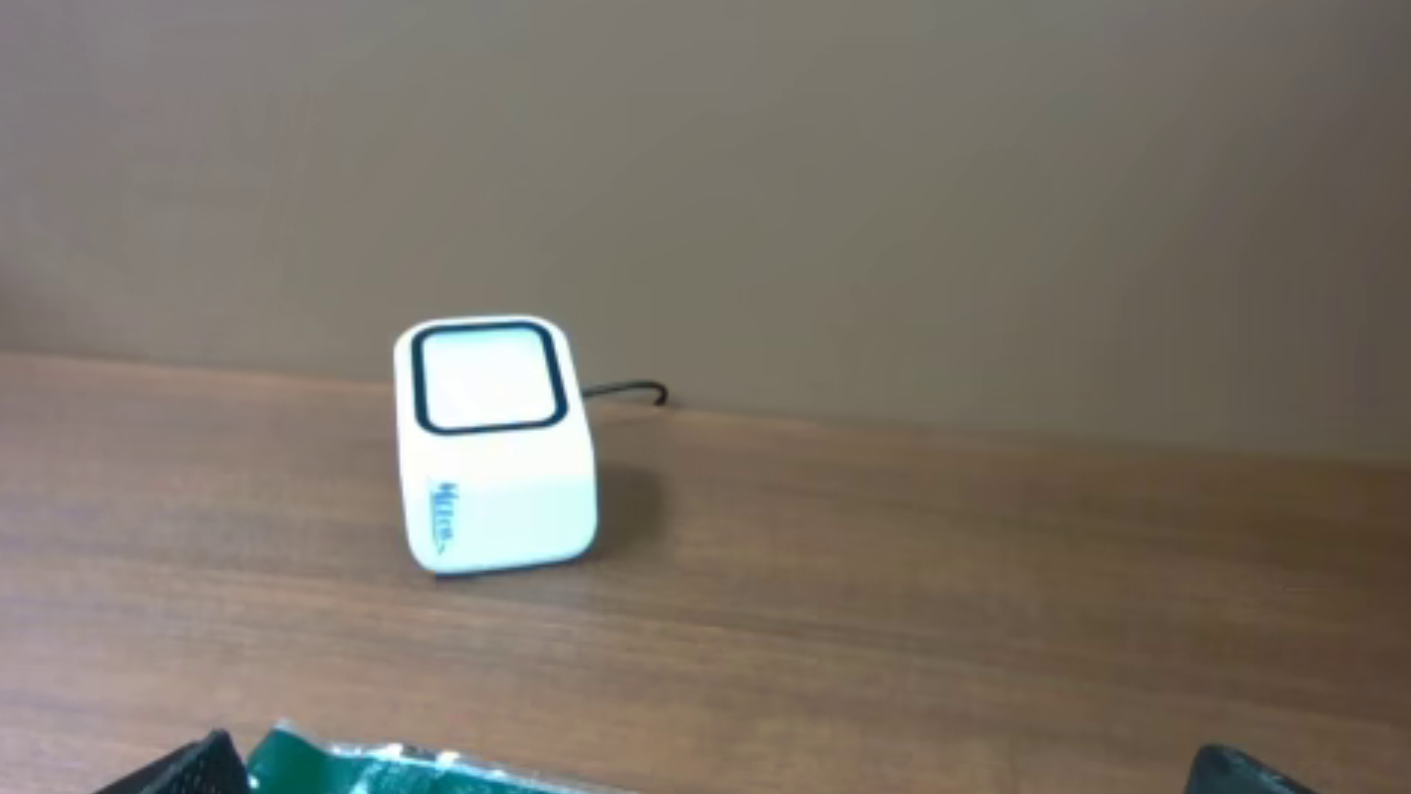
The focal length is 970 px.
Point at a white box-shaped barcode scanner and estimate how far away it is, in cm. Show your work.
Location: (493, 428)
Endpoints: (401, 451), (588, 434)
Apparent size = √((588 - 401)² + (451 - 434)²) = 188 px
Physical size ≈ 8.5 cm
Distance = focal length · physical size / apparent size = 970 · 8.5 / 188 = 43.9 cm
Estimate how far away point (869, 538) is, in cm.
49.6
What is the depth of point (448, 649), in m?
0.404
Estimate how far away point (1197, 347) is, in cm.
57.7
